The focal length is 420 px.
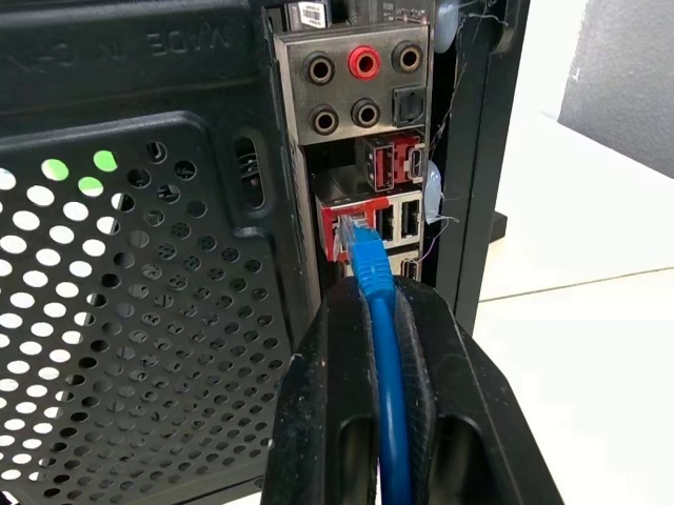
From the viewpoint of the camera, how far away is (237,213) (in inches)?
4.29

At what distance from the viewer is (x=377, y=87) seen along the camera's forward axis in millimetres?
105

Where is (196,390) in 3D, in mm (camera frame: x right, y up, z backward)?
(-45, -46, -137)

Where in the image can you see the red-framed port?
[338, 223]

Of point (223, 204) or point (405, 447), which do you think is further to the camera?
point (223, 204)

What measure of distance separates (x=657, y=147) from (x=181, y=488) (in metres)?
0.61

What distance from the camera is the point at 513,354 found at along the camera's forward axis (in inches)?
8.85

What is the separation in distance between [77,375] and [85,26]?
0.10 meters

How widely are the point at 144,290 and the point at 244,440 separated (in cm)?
8.0

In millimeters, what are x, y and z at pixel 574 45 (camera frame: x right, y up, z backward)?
(344, 294, -583)

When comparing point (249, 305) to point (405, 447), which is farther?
point (249, 305)

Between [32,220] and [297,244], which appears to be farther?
[297,244]

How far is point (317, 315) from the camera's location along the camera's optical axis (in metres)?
0.08

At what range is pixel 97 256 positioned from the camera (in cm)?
10.3

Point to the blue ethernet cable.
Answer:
(384, 357)

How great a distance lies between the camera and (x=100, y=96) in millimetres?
85

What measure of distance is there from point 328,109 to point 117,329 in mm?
84

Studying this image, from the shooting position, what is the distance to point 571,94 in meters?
0.61

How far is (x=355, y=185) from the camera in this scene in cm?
12.4
